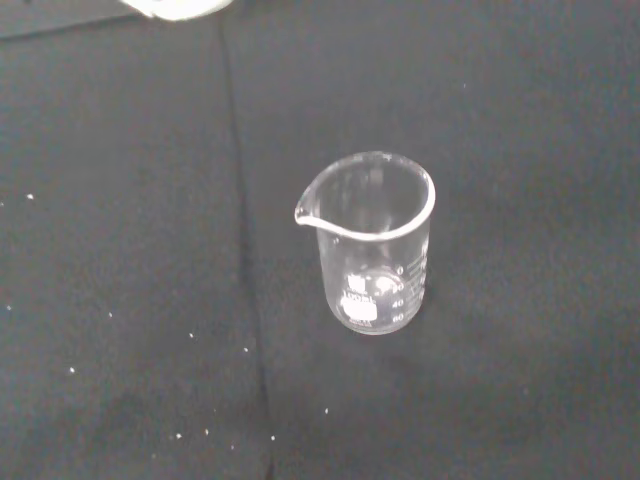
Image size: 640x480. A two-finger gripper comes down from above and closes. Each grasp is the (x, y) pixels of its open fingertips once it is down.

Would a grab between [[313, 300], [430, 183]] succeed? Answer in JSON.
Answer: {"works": true}

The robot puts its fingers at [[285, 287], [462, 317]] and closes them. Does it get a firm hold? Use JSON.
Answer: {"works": false, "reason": "slips"}

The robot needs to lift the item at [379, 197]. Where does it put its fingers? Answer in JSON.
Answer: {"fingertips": [[277, 236], [453, 235]]}

